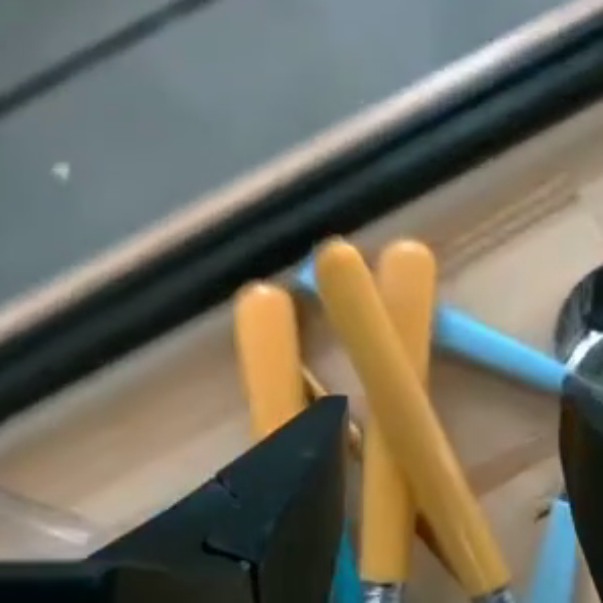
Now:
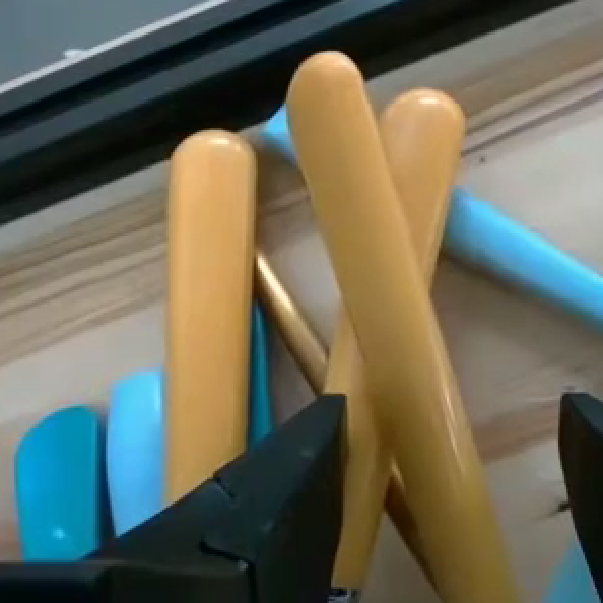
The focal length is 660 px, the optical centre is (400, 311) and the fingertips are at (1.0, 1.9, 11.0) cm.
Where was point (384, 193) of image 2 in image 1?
[384, 327]
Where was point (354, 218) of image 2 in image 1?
[367, 343]
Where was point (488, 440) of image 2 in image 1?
[478, 479]
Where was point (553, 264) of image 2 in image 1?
[507, 349]
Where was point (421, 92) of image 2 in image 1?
[402, 242]
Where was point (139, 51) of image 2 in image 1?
[206, 230]
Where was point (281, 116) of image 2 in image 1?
[308, 269]
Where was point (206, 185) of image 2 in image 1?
[261, 327]
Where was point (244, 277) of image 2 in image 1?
[297, 386]
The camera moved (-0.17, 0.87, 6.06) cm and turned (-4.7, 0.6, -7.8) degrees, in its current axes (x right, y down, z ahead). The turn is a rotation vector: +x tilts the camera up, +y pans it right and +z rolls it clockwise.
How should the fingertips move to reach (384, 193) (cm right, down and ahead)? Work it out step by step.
Same point in image 1: (384, 327)
Lens distortion: small
Without the rotation = (384, 327) rotated by (4.7, -0.6, 7.8) degrees = (379, 270)
Disparity in y = 270 - 193 = 77 px
Pixels from centre = 270 - 311 = -41 px
Depth = (focal length · move down - pixels from centre · move ahead) / disparity = (660 · 0.87 - (-41) · 6.06) / 77 = (574.2 - (-248.46)) / 77 = 822.66 / 77 = 10.7 cm
Right of the camera = (x - centre x) · depth / focal length = (384 - 400) · 10.7 / 660 = -0.3 cm
Down from the camera = (y - centre y) · depth / focal length = (193 - 311) · 10.7 / 660 = -1.9 cm
Offset = (right, down, depth) - fingertips = (-0.3, -1.9, 10.7) - (1.0, 1.9, 11.0) = (-1.3, -3.8, -0.3) cm
Between the fingers? no
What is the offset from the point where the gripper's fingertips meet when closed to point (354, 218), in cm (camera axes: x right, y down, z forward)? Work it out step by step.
Same point in image 1: (367, 343)
Lens distortion: small
Without the rotation = (367, 343) rotated by (4.7, -0.6, 7.8) degrees = (360, 284)
Disparity in y = 284 - 218 = 66 px
Pixels from centre = 284 - 311 = -27 px
Depth = (focal length · move down - pixels from centre · move ahead) / disparity = (660 · 0.87 - (-27) · 6.06) / 66 = (574.2 - (-163.62)) / 66 = 737.82 / 66 = 11.2 cm
Right of the camera = (x - centre x) · depth / focal length = (354 - 400) · 11.2 / 660 = -0.8 cm
Down from the camera = (y - centre y) · depth / focal length = (218 - 311) · 11.2 / 660 = -1.6 cm
Offset = (right, down, depth) - fingertips = (-0.8, -1.6, 11.2) - (1.0, 1.9, 11.0) = (-1.8, -3.5, 0.2) cm
Between the fingers? no
